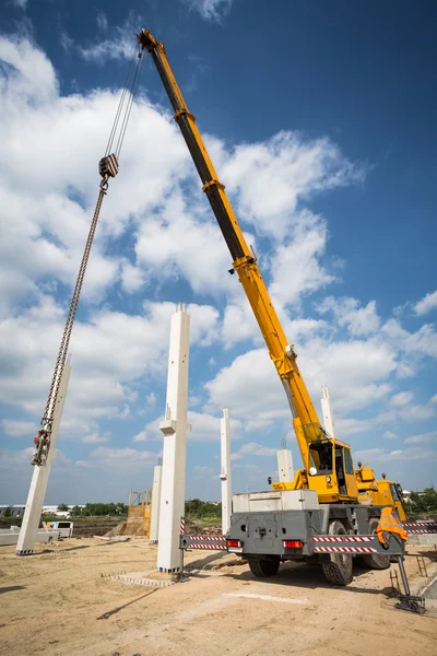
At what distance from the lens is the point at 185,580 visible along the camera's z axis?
888cm

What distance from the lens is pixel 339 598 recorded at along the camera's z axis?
6.77 metres

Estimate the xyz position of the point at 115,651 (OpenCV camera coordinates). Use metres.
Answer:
(-1.25, 3.90, 4.45)

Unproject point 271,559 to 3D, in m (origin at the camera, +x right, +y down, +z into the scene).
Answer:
(1.25, 5.46, 8.68)

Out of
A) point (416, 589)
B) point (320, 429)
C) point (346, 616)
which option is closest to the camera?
point (346, 616)

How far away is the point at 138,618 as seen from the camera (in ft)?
19.0

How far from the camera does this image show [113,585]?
8.49 meters

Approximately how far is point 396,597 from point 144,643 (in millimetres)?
4494

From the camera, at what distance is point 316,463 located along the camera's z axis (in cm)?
964

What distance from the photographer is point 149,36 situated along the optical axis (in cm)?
1335

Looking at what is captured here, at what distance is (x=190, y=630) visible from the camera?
5117mm

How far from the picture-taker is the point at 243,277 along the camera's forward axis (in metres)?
11.4

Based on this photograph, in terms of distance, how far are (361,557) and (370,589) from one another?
9.58ft

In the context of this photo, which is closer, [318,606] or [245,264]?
[318,606]

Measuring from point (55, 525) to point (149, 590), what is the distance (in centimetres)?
2326

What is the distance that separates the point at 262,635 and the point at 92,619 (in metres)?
2.81

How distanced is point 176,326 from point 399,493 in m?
9.46

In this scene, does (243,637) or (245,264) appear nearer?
(243,637)

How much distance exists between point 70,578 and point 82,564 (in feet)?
10.00

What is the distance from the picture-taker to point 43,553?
15.5 metres

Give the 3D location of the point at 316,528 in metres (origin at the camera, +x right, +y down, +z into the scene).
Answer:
(2.06, 4.23, 7.76)

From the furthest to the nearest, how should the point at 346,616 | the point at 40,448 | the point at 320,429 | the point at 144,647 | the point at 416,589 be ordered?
the point at 40,448
the point at 320,429
the point at 416,589
the point at 346,616
the point at 144,647
